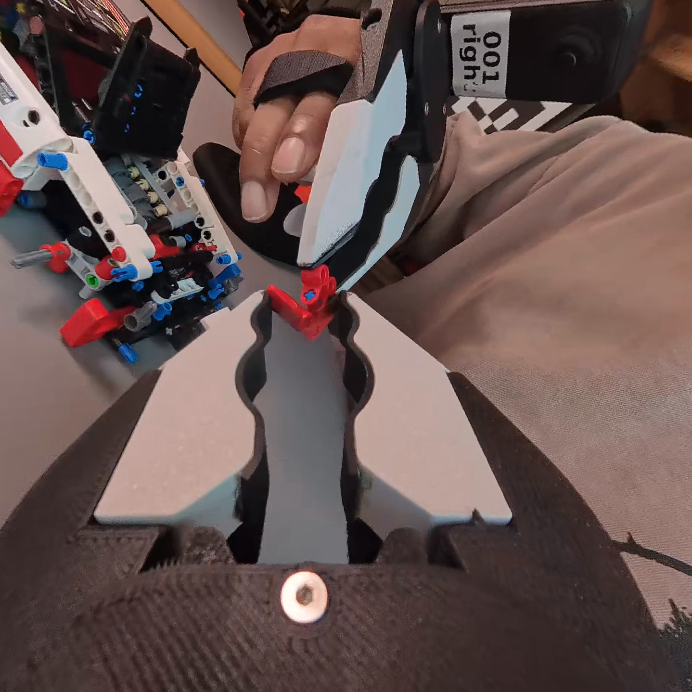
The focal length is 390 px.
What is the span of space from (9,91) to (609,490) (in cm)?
32.9

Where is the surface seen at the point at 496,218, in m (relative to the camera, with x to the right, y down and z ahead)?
(0.125, -0.110, 0.342)

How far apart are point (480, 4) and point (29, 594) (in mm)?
264

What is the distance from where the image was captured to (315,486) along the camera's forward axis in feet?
0.760

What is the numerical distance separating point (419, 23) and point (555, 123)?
64.6 centimetres

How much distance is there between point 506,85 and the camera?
20.2cm

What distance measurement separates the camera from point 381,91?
5.74 inches

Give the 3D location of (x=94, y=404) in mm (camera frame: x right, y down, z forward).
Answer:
(-99, 22, 142)

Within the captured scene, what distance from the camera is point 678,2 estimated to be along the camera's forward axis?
3.511 m

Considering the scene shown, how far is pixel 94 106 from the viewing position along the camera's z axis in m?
0.153

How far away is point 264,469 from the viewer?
8.0 centimetres

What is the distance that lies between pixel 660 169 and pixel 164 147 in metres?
0.356

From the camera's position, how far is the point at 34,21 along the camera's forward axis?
0.415ft

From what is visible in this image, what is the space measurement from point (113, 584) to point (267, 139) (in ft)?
0.502

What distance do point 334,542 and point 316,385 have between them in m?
0.112

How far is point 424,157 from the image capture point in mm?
204

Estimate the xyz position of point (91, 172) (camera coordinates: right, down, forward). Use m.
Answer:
(-0.102, -0.069, 0.141)

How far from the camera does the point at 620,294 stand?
27.4cm
